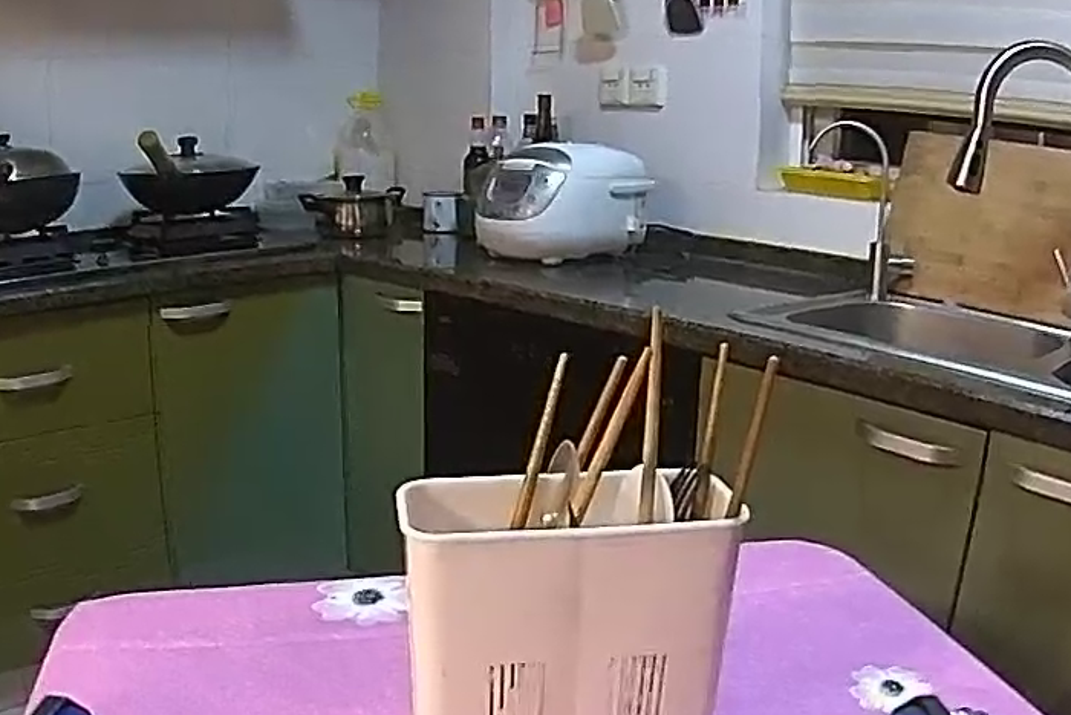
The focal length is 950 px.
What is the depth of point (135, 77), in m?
1.964
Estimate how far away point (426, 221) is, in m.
2.206
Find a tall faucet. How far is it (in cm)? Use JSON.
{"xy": [1012, 60], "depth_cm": 105.0}
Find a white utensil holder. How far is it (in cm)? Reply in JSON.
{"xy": [569, 656], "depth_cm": 39.1}
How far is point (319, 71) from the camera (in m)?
2.275
